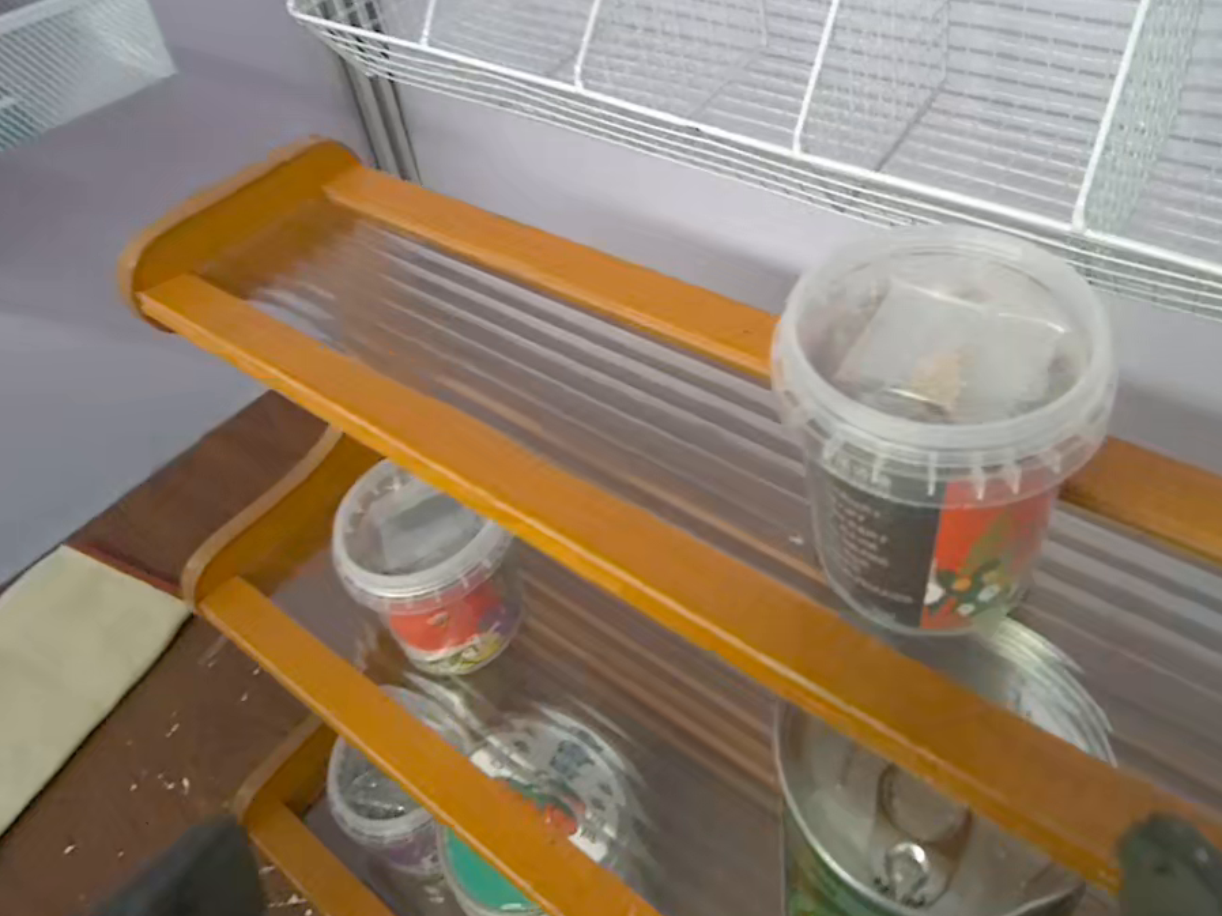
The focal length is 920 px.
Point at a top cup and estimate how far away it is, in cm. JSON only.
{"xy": [939, 340], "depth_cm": 19.4}
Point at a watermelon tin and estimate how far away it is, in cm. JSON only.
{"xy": [931, 908], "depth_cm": 18.5}
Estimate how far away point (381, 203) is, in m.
0.38
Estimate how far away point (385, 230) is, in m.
0.37
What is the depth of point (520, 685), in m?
0.37
